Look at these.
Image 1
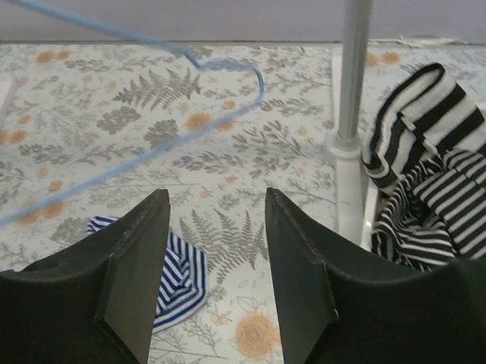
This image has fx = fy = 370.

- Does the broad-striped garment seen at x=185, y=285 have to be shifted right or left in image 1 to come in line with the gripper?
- Right.
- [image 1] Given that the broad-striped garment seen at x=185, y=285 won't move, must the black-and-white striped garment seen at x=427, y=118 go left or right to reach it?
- Left.
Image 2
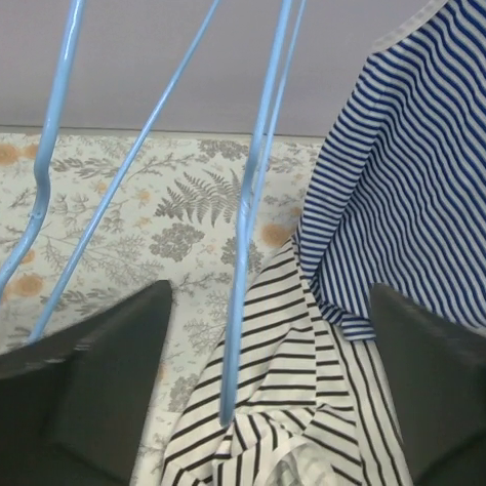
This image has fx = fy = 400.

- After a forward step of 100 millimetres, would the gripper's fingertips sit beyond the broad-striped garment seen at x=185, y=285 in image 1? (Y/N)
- Y.
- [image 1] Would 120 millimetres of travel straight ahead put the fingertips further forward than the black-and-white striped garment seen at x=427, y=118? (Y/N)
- N.
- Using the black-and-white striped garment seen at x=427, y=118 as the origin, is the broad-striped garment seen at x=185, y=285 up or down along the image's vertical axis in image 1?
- Down.
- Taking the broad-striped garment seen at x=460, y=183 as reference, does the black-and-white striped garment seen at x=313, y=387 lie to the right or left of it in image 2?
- Left.
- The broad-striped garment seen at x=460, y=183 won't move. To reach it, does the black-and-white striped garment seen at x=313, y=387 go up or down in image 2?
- Up.
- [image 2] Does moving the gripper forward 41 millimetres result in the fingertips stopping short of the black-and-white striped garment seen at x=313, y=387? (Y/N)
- Y.
